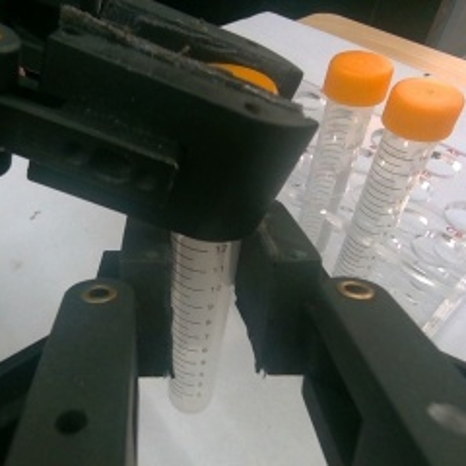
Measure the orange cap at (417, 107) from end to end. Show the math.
Actual size ≈ 1.9 cm
Opposite edges: (391, 97), (454, 121)
Size in the image = √((454 − 391)² + (121 − 97)²) = 67 px
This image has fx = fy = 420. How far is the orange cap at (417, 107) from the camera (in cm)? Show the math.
Depth = focal length × actual size / size in the image = 420 × 1.9 / 67 = 11.9 cm
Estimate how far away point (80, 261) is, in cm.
24.3
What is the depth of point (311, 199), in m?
0.176
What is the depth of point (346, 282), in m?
0.077
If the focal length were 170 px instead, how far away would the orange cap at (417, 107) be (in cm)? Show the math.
Depth = focal length × actual size / size in the image = 170 × 1.9 / 67 = 4.8 cm
